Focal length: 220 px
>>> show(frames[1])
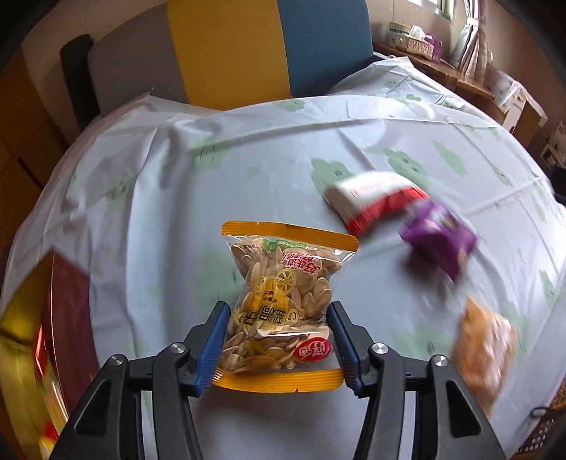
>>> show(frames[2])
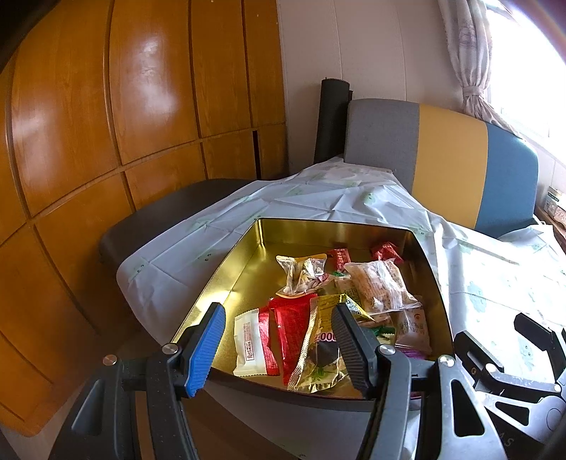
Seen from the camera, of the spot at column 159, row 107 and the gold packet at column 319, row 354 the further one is the spot at column 159, row 107.
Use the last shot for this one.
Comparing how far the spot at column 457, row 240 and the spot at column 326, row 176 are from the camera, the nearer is the spot at column 457, row 240.
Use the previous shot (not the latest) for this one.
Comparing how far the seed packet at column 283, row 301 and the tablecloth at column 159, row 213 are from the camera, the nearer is the seed packet.
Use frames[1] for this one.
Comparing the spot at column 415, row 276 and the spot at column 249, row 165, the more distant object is the spot at column 249, row 165.
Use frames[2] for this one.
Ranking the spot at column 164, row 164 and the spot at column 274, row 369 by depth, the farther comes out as the spot at column 164, row 164.
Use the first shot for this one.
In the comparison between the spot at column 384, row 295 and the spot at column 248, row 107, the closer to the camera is the spot at column 384, row 295.
